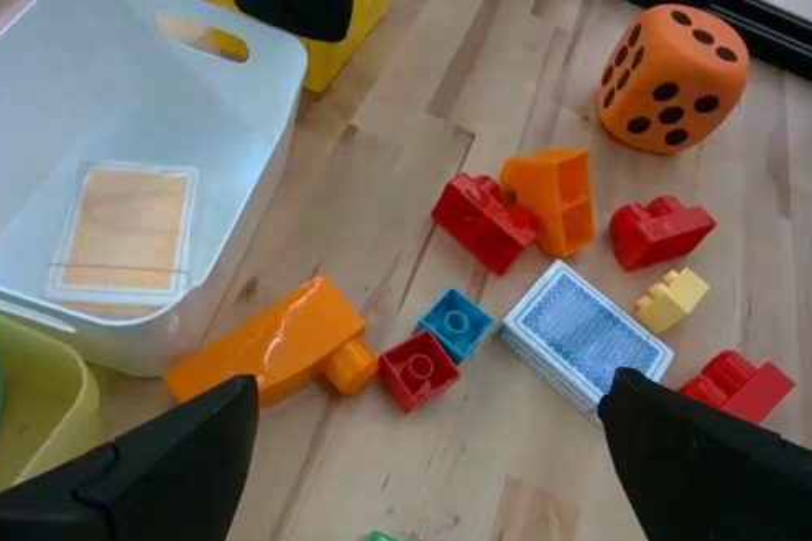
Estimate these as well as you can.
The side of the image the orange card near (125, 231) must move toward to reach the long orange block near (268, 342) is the right.
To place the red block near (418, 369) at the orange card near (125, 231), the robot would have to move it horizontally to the left in the image.
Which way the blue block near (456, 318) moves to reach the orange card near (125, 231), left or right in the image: left.
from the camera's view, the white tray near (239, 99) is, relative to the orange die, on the left.
